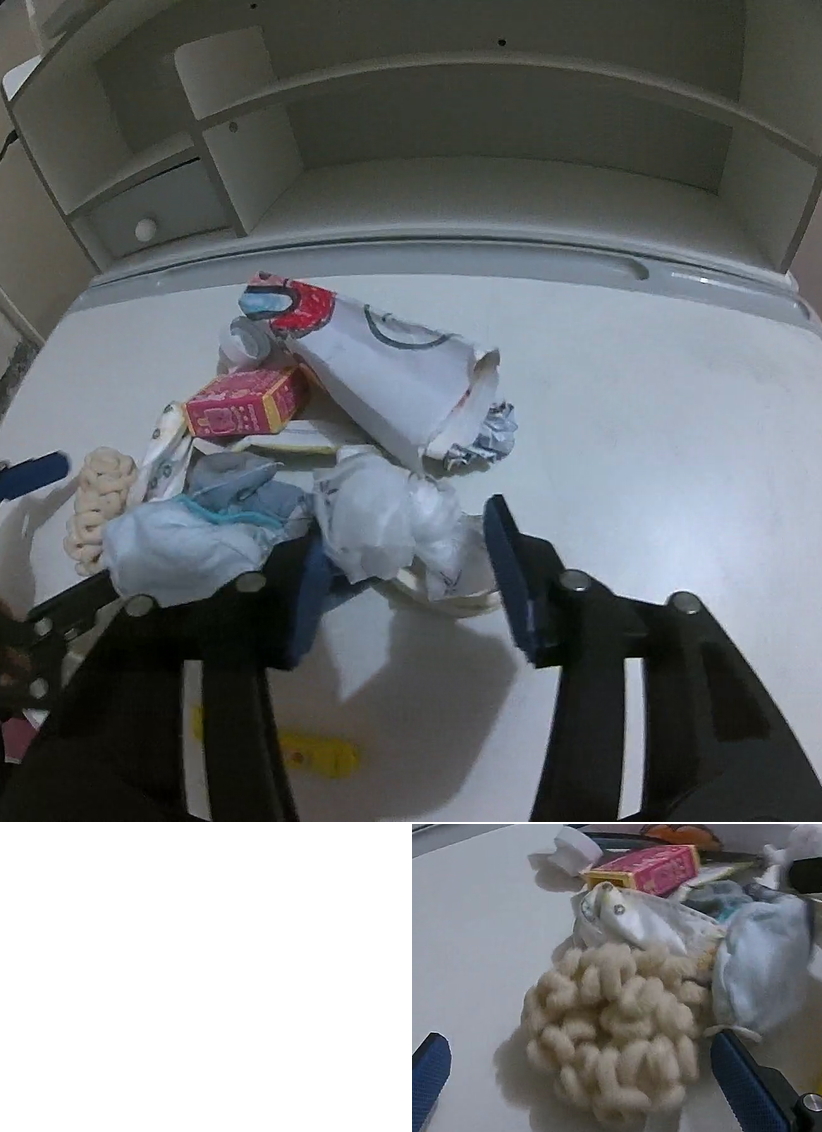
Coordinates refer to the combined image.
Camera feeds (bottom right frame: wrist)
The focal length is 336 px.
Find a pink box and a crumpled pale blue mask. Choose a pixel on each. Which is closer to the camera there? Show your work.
Pink box: pixel (646, 868), depth: about 15.7 cm
Crumpled pale blue mask: pixel (761, 963), depth: about 11.3 cm
Comparison: 11.3 < 15.7
Closer to the camera: crumpled pale blue mask
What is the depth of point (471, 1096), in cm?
12.4
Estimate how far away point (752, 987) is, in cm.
11.1
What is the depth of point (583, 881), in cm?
20.2
